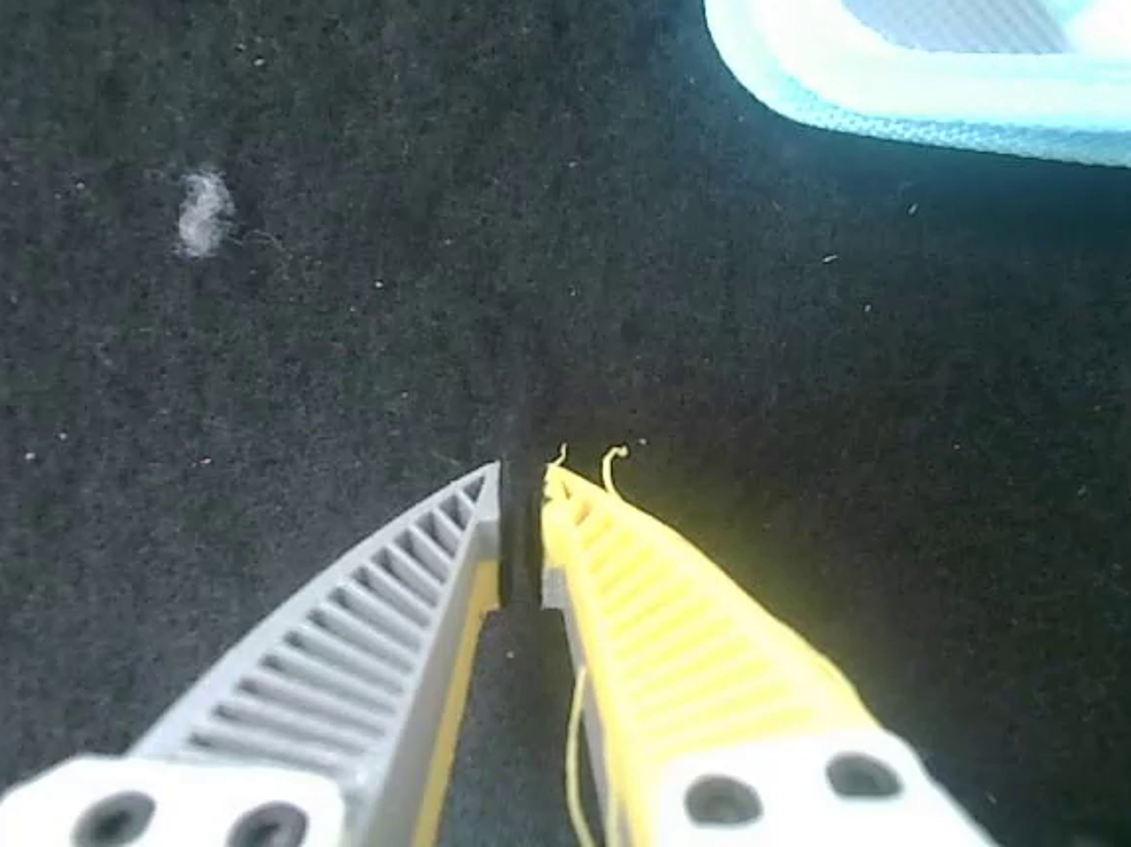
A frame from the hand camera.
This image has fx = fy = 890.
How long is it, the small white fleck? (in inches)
0.8 inches
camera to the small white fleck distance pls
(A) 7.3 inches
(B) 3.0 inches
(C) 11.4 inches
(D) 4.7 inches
A
